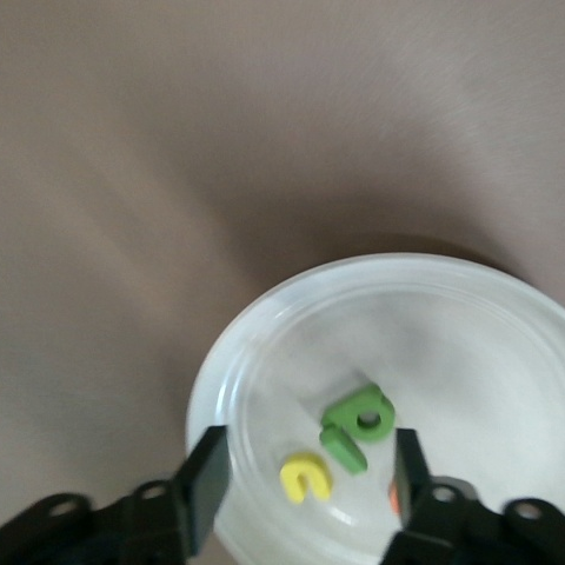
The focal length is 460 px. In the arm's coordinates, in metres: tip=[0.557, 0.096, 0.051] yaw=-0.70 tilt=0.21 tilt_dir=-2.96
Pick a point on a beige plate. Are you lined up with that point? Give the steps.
Beige plate: pixel (436, 390)
Going straight down, the gripper lands at: (335, 379)
Error right in the image ≈ 0.047 m
Error up in the image ≈ -0.003 m
Image right, in the arm's axes = (cos(yaw), sin(yaw)) = (cos(-0.70), sin(-0.70)) = (0.765, -0.644)
Image up, in the arm's axes = (-sin(yaw), cos(yaw)) = (0.644, 0.765)
Move = error right × image right + error up × image up = 0.047 × (0.765, -0.644) + (-0.003) × (0.644, 0.765) = (0.034, -0.033) m
Target = tip + move = (0.557, 0.096) + (0.034, -0.033) = (0.591, 0.063) m
Length of the move = √(0.034² + (-0.033)²) = 0.047 m
Lined up (within 0.02 m)? 0.047 ≥ 0.02, so no
